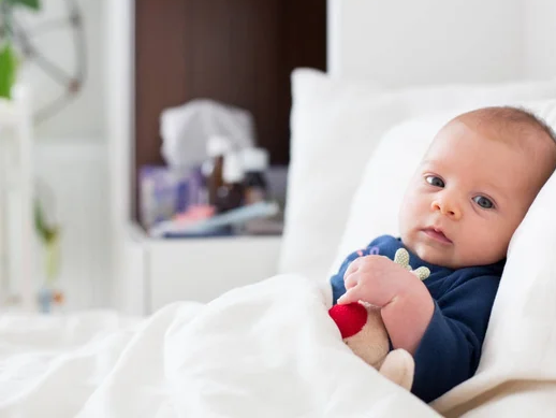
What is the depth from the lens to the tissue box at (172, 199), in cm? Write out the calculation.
Edge pixels: (138, 197), (207, 197)
Physical size parallel to the image plane ≈ 20.2 cm
Apparent size = 207 - 138 = 69 px
Focal length ≈ 830 px
Depth = focal length * physical size / apparent size = 830 * 20.2 / 69 = 243.0 cm
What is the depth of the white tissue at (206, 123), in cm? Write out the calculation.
Edge pixels: (160, 147), (253, 119)
Physical size parallel to the image plane ≈ 29.3 cm
Apparent size = sqrt((253 - 160)^2 + (147 - 119)^2) = 97 px
Depth = focal length * physical size / apparent size = 830 * 29.3 / 97 = 250.7 cm
